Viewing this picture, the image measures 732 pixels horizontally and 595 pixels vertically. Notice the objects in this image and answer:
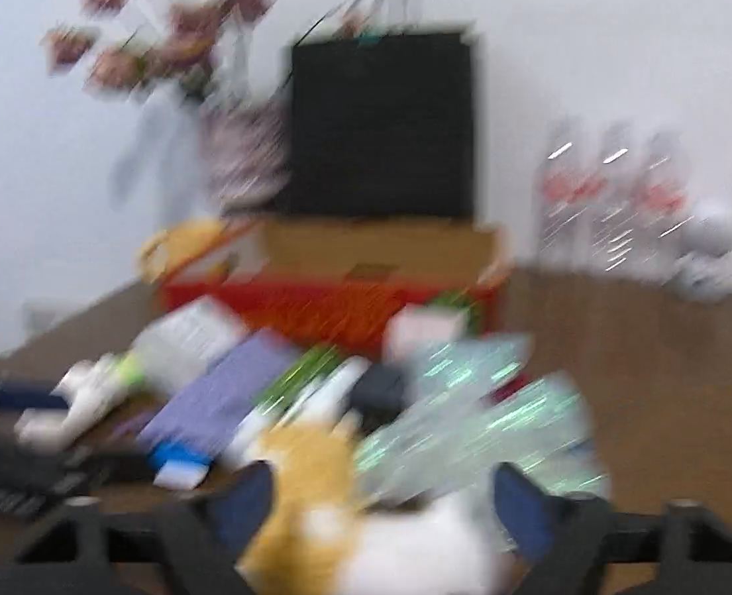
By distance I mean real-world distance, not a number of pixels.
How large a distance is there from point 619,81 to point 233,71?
56.6 cm

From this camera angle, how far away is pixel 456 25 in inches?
23.14

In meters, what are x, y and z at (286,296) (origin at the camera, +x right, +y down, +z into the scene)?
(-0.063, -0.001, 0.392)

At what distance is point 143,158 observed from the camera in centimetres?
83.8

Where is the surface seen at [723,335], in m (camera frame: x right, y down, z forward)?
(0.315, 0.025, 0.352)

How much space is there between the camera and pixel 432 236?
1.816ft

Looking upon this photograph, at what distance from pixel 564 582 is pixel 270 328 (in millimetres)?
365

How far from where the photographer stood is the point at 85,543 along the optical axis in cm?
6.6

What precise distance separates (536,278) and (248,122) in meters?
0.437

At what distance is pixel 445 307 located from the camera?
0.346 meters

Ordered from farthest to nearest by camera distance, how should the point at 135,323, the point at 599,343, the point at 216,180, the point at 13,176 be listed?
the point at 13,176 → the point at 216,180 → the point at 135,323 → the point at 599,343

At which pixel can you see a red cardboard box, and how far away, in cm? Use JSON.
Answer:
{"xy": [318, 301], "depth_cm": 38.5}

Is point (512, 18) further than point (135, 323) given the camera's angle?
Yes

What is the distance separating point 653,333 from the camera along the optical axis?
14.36 inches

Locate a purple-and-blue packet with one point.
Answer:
[216,400]

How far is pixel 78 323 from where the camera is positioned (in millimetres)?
496

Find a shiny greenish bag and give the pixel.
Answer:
(471, 413)

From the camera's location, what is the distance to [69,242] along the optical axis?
99.2cm

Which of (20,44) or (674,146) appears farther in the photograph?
(20,44)

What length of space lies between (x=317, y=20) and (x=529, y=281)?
1.581ft

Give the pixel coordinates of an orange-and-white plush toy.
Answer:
(358,525)
